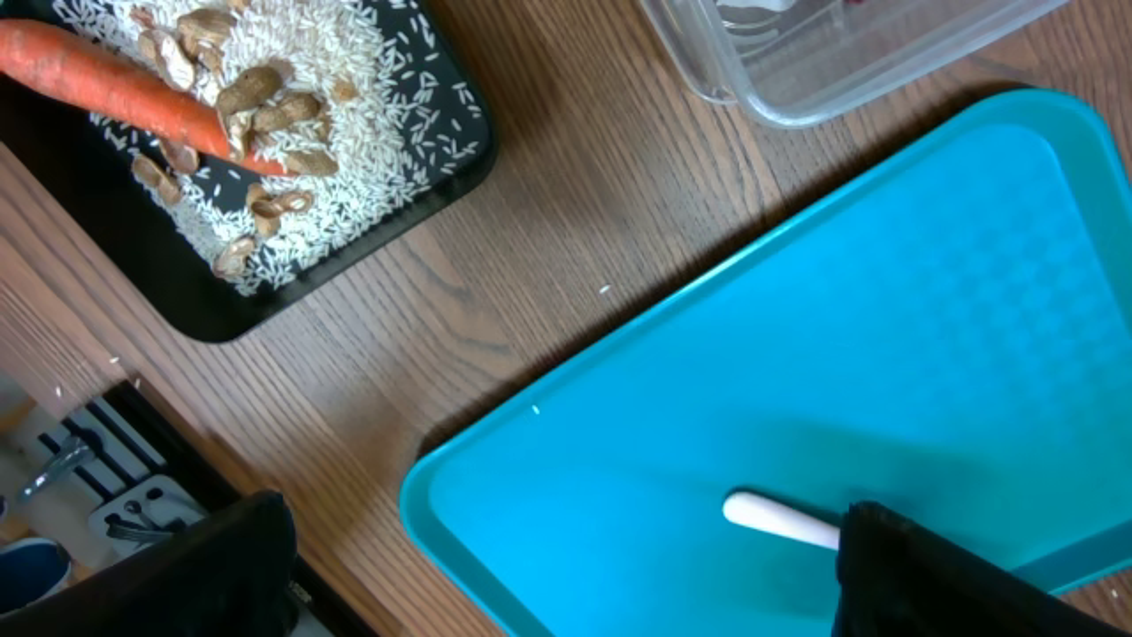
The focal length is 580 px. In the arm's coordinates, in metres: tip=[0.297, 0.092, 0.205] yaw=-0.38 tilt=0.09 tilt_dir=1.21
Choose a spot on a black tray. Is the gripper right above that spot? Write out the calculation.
Black tray: at (48, 133)
Where the gripper would land: (568, 238)
Gap right in the picture: about -0.250 m
Gap up in the picture: about 0.050 m
Picture right, in the arm's axes = (cos(yaw), sin(yaw)) = (cos(-0.38), sin(-0.38)) = (0.929, -0.371)
Picture up, in the arm's axes = (-sin(yaw), cos(yaw)) = (0.371, 0.929)
Move = gap right * picture right + gap up * picture up = -0.250 * (0.929, -0.371) + 0.050 * (0.371, 0.929) = (-0.214, 0.139) m
Target = tip + move = (0.297, 0.092) + (-0.214, 0.139) = (0.083, 0.231) m
Length of the move = sqrt((-0.214)^2 + 0.139^2) = 0.255 m
Lined up (within 0.02 m)? 0.255 >= 0.02, so no
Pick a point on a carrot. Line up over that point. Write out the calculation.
Carrot: at (64, 68)
Where the gripper would land: (568, 238)
Gap right in the picture: about -0.219 m
Gap up in the picture: about 0.077 m
Picture right, in the arm's axes = (cos(yaw), sin(yaw)) = (cos(-0.38), sin(-0.38)) = (0.929, -0.371)
Picture up, in the arm's axes = (-sin(yaw), cos(yaw)) = (0.371, 0.929)
Move = gap right * picture right + gap up * picture up = -0.219 * (0.929, -0.371) + 0.077 * (0.371, 0.929) = (-0.175, 0.153) m
Target = tip + move = (0.297, 0.092) + (-0.175, 0.153) = (0.122, 0.245) m
Length of the move = sqrt((-0.175)^2 + 0.153^2) = 0.232 m
Already lined up (within 0.02 m)? 0.232 >= 0.02, so no
